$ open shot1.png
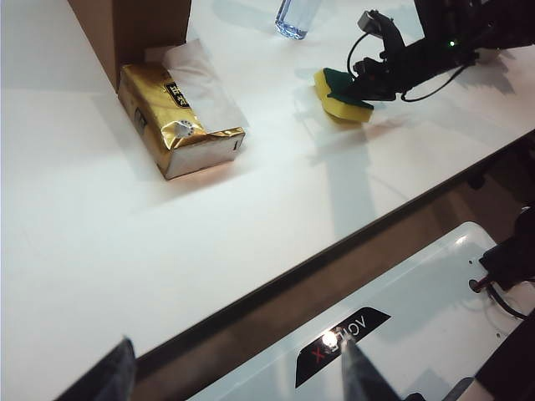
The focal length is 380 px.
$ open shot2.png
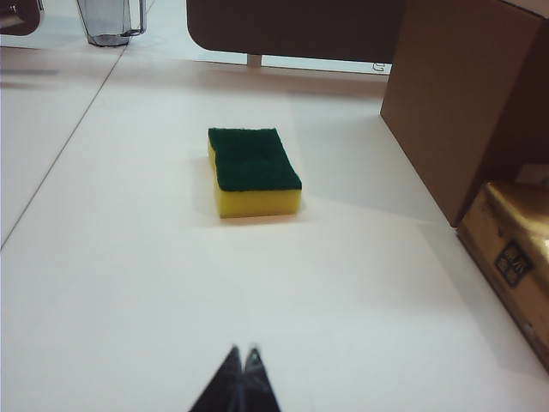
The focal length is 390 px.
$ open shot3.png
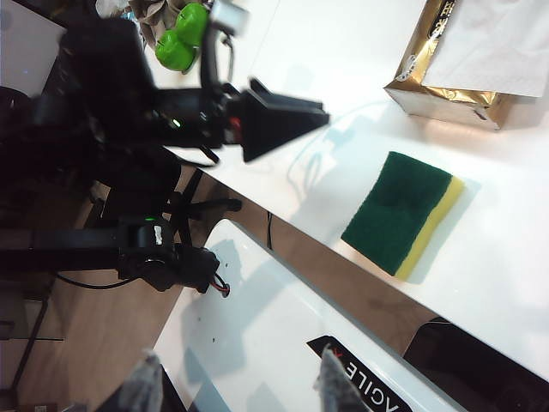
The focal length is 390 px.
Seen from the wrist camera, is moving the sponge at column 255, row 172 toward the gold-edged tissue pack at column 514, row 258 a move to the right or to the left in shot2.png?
right
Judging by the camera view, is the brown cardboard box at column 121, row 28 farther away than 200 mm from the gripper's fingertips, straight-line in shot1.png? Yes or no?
Yes.
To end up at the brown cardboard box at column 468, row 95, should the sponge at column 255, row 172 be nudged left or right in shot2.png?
right
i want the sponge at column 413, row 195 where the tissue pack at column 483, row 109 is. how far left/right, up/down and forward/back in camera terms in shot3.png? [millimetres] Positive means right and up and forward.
+40, +67, -44
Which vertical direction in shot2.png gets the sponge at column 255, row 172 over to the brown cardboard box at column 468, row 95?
up
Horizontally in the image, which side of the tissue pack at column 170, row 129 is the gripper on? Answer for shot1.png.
right
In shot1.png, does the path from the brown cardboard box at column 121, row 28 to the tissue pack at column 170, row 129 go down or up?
down
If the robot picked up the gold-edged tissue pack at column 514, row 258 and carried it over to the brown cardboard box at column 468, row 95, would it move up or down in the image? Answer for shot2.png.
up
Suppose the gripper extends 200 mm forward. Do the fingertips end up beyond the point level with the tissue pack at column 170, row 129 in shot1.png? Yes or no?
No.
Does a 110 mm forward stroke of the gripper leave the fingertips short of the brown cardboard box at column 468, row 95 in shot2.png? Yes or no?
Yes.
